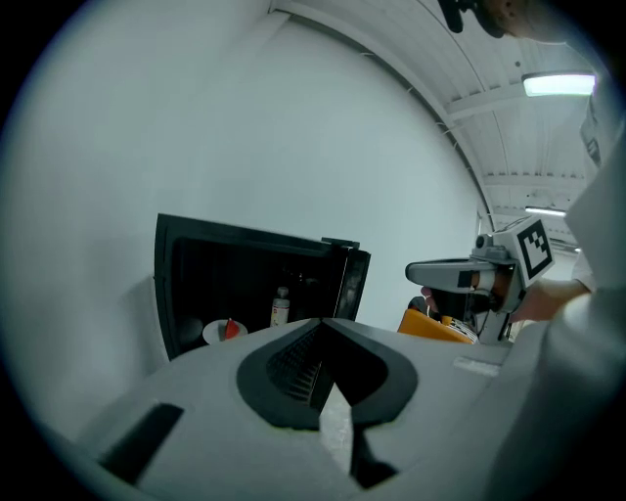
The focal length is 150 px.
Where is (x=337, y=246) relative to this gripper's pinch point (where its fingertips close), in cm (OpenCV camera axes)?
(4.0, -6.0, 20.2)

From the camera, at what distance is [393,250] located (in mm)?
1028

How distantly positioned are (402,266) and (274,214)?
105.8 centimetres

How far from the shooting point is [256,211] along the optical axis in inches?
24.44

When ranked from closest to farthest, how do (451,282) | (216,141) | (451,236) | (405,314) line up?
1. (451,282)
2. (216,141)
3. (405,314)
4. (451,236)

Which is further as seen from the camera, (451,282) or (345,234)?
(345,234)

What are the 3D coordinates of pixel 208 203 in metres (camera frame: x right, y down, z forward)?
(-0.450, -0.195, 0.528)

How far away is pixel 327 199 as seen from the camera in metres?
0.75

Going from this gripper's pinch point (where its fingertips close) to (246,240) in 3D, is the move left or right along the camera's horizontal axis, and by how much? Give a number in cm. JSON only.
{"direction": "left", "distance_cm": 12.6}

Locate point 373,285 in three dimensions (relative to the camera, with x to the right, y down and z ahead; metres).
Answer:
(0.409, 0.258, 0.996)

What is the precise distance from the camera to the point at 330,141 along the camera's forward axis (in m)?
0.70

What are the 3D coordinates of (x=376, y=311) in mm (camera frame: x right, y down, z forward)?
(478, 497, 1070)

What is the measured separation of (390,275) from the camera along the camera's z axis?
1.06 m

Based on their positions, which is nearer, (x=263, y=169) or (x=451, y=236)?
(x=263, y=169)

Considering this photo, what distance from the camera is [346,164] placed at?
760 mm

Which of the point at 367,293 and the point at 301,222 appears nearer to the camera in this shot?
the point at 301,222

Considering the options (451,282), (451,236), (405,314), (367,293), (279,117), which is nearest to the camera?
(451,282)

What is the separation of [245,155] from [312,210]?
411 millimetres

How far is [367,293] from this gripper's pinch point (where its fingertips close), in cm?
98.2

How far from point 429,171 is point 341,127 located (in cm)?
103.6

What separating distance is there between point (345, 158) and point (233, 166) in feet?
1.93

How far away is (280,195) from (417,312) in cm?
151.5

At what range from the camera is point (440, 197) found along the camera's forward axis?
1.26 metres

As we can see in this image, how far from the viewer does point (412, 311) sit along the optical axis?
3.985 feet

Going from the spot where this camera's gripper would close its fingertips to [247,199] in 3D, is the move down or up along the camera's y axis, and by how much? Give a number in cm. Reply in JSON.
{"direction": "up", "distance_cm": 27.3}

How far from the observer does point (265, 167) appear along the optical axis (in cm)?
60.0

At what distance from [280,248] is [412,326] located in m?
1.51
